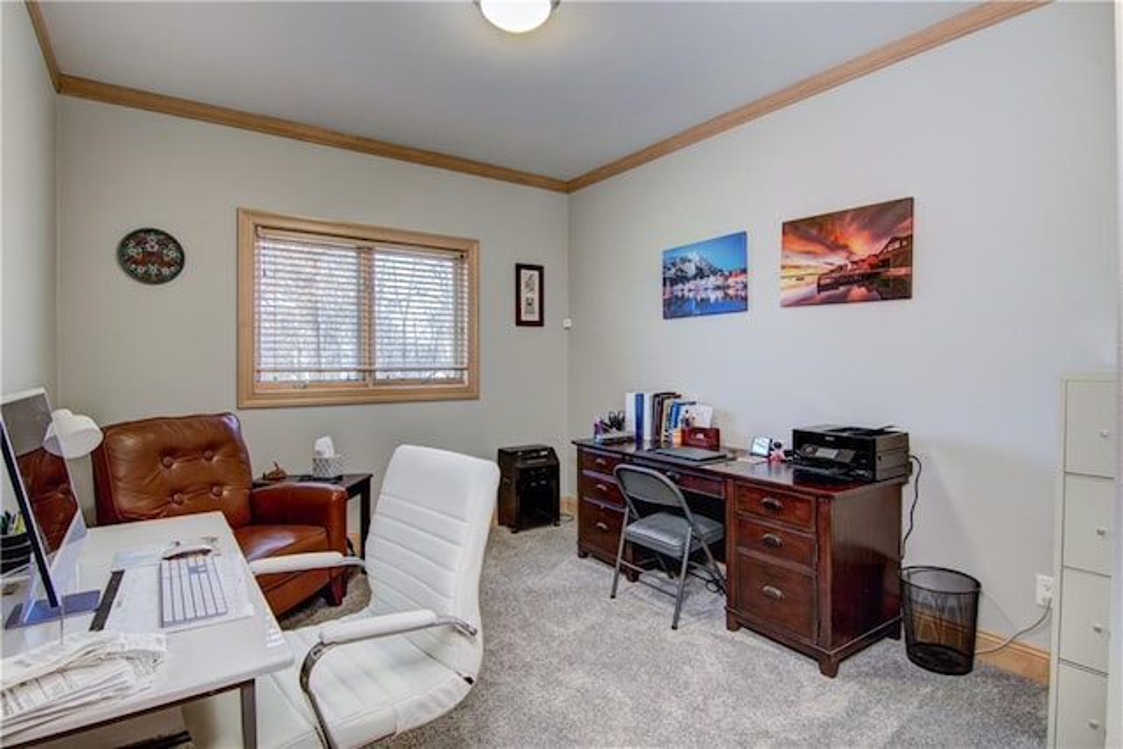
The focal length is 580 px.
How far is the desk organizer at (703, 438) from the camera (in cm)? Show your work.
Endpoints: (681, 438), (720, 438)
Physical span ≈ 22.9 cm
Span in pixels = 720 − 681 = 39 px
Depth = focal length × physical span / span in pixels = 580 × 22.9 / 39 = 340.6 cm
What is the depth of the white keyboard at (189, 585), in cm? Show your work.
Endpoints: (194, 554), (194, 623)
Physical span ≈ 16.5 cm
Span in pixels = 623 − 554 = 69 px
Depth = focal length × physical span / span in pixels = 580 × 16.5 / 69 = 138.7 cm
